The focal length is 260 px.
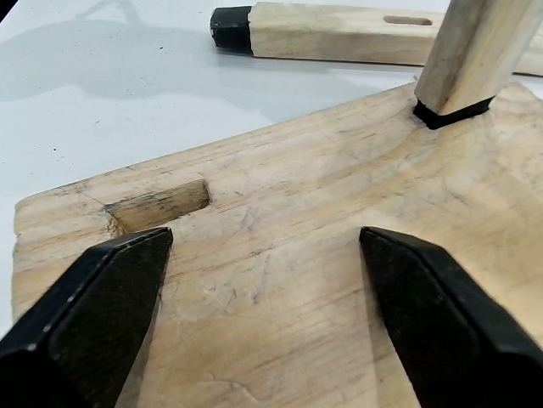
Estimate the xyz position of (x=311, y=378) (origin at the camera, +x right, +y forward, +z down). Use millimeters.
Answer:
(14, 80, 49)

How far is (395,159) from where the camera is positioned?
4.69 inches

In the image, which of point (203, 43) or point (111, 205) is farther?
point (203, 43)

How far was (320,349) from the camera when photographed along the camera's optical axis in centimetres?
8.1

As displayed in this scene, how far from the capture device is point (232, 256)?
9.8 cm

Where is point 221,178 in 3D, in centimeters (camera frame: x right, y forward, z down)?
(-2.1, 11.7, -1.9)

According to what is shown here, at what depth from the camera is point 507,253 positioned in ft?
0.313

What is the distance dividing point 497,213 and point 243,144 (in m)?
0.111

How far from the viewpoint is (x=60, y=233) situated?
0.333 ft

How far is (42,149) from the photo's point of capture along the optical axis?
0.479ft

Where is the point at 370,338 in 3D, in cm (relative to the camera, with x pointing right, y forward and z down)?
(3.2, 8.2, 3.7)

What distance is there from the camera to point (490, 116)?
0.423 feet

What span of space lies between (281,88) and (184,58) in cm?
7.5

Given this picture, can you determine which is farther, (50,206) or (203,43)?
(203,43)

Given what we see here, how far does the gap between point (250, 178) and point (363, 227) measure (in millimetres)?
53

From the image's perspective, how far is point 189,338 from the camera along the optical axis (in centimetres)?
8.3

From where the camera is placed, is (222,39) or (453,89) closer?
(453,89)

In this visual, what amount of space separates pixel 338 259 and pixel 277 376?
0.144ft

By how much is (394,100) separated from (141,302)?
0.485 feet

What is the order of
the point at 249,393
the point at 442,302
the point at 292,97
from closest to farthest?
the point at 442,302 → the point at 249,393 → the point at 292,97

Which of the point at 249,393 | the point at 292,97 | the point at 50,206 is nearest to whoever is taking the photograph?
the point at 249,393

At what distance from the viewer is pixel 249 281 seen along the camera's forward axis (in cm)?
9.3
